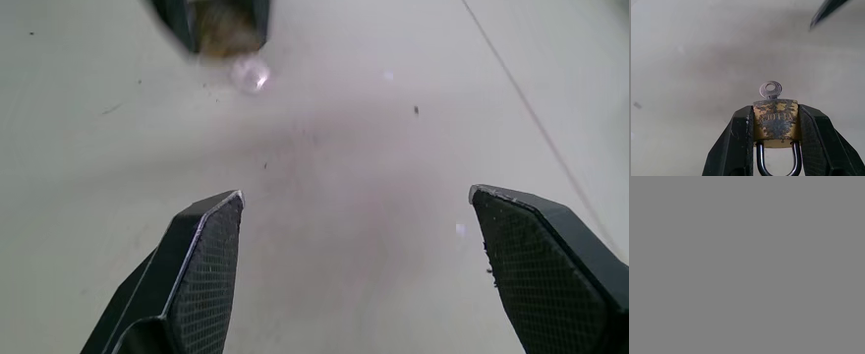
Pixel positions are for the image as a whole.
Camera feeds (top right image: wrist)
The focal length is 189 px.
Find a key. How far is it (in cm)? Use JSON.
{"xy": [770, 90], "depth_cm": 10.9}
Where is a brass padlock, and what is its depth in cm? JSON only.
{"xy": [775, 120], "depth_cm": 9.1}
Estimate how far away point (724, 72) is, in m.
0.159
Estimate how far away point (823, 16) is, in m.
0.115
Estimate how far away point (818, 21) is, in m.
0.117
